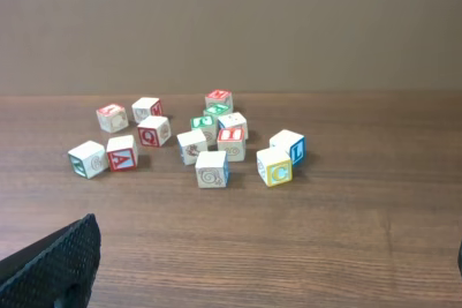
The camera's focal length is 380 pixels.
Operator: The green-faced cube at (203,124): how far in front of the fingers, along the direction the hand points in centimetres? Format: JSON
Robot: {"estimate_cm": 35.6}
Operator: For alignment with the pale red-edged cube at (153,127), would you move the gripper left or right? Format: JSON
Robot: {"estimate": "left"}
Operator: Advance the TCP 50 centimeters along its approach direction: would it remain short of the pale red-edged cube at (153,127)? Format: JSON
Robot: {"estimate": false}
